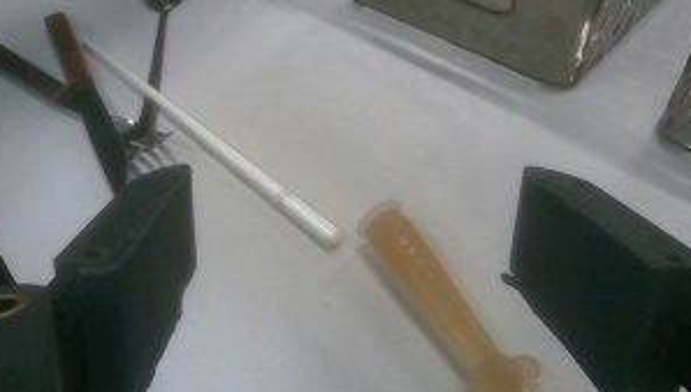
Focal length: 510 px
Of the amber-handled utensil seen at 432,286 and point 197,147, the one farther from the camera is point 197,147.
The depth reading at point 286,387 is 7.1 inches.
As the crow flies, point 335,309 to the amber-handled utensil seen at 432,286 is 1.5 inches.
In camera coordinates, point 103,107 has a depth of 10.9 inches.
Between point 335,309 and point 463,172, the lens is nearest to point 335,309.
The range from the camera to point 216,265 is 8.4 inches.
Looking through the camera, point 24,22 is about 14.0 inches away.
